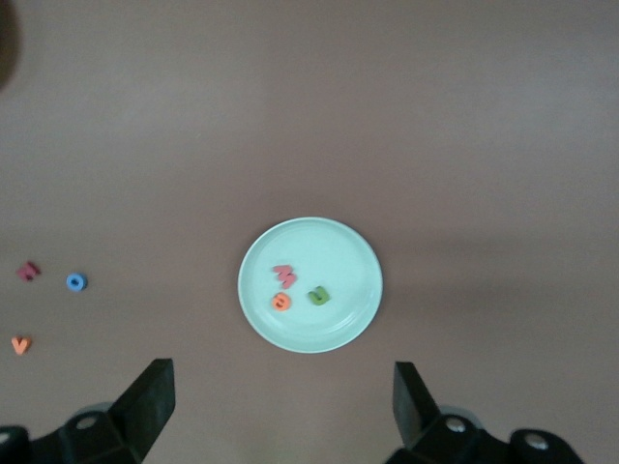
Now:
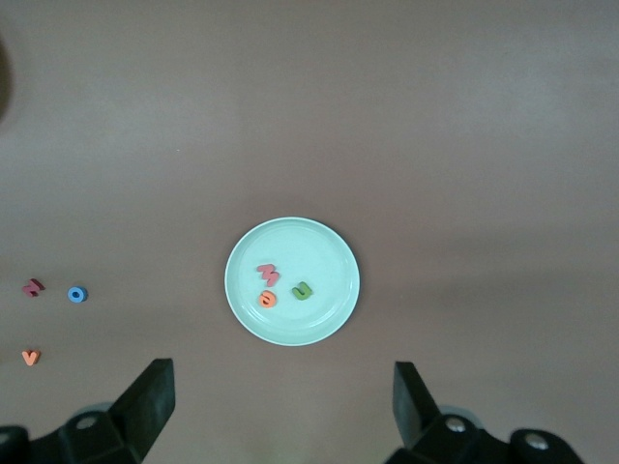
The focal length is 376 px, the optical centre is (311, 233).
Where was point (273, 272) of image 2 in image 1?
[290, 273]
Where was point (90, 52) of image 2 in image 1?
[109, 20]
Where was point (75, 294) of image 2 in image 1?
[75, 281]
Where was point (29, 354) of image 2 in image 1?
[19, 342]
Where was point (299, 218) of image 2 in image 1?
[322, 219]
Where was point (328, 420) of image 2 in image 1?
[333, 431]
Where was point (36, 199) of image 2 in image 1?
[38, 176]
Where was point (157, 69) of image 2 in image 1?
[182, 45]
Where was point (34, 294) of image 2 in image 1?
[29, 278]
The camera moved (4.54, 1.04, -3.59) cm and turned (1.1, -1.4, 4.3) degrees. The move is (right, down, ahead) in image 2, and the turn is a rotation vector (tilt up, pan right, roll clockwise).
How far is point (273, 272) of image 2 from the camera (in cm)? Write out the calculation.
Match in image 1: (290, 273)
Lens distortion: small
With the camera's turn undone = (290, 273) rotated by (-1.1, 1.4, -4.3) degrees = (302, 281)
Shift in x = 302 - 273 = 29 px
Pixels from centre = 302 - 311 = -9 px
Depth = (focal length × move right - pixels from centre × move ahead) / shift = (376 × 4.54 - (-9) × (-3.59)) / 29 = (1707.04 - 32.31) / 29 = 1674.73 / 29 = 57.7 cm
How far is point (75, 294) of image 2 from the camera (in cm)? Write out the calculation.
Match in image 1: (75, 281)
Lens distortion: small
With the camera's turn undone = (75, 281) rotated by (-1.1, 1.4, -4.3) degrees = (91, 305)
Shift in x = 91 - 75 = 16 px
Pixels from centre = 91 - 311 = -220 px
Depth = (focal length × move right - pixels from centre × move ahead) / shift = (376 × 4.54 - (-220) × (-3.59)) / 16 = (1707.04 - 789.8) / 16 = 917.24 / 16 = 57.3 cm
